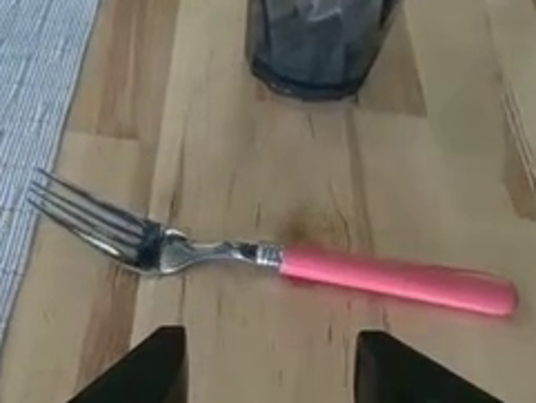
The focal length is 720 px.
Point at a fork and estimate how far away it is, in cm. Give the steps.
Pixel: (136, 239)
Endpoints: (35, 209), (497, 316)
Span in pixels = √((497 - 35)² + (316 - 209)²) = 474 px
True span ≈ 19.1 cm
Depth = focal length · true span / span in pixels = 720 · 19.1 / 474 = 29.0 cm
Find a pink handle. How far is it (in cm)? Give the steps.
Pixel: (448, 288)
Endpoints: (283, 256), (517, 300)
Span in pixels = √((517 - 283)² + (300 - 256)²) = 238 px
True span ≈ 9.4 cm
Depth = focal length · true span / span in pixels = 720 · 9.4 / 238 = 28.4 cm
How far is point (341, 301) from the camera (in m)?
0.28
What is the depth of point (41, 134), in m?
0.32
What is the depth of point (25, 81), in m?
0.35
